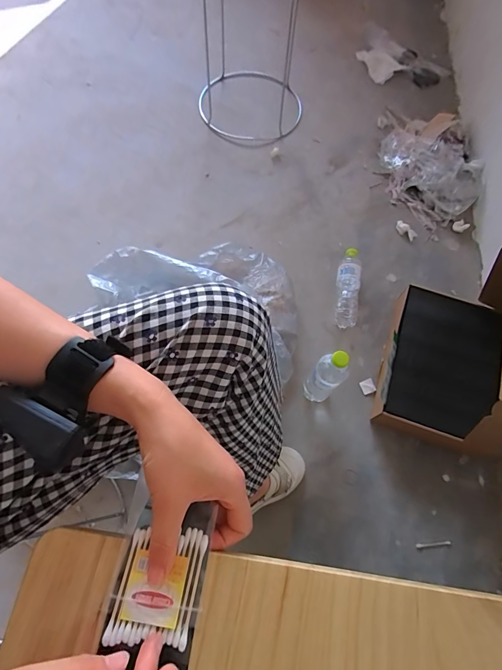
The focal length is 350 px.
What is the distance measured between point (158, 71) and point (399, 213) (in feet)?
3.228

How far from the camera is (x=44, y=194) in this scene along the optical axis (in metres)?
1.071

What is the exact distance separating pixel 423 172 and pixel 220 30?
2.868 ft

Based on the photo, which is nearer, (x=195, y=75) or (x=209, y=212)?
(x=209, y=212)

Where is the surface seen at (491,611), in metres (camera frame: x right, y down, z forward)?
(0.177, 0.204, 0.243)

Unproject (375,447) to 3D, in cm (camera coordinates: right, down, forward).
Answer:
(30.2, 27.2, 82.0)

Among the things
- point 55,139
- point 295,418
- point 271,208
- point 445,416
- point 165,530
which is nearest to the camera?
point 165,530

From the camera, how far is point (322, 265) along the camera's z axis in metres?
0.956

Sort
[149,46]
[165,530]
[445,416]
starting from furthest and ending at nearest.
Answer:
[149,46] > [445,416] > [165,530]

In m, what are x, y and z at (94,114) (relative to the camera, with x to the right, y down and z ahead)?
(-0.534, -0.749, 1.234)

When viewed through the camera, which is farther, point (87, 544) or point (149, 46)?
point (149, 46)

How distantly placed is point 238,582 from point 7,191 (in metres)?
1.249

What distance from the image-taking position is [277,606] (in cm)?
24.2

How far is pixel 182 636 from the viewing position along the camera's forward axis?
0.755 feet

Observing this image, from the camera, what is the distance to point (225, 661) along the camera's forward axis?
9.00 inches

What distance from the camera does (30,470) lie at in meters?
0.282

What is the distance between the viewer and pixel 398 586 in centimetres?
24.8

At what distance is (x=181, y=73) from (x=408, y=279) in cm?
105.9

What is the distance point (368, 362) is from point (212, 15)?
1282 mm

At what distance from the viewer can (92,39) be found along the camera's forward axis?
4.496ft

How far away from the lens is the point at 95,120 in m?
1.217

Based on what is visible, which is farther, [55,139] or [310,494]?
[55,139]

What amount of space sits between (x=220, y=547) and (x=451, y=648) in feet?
0.582
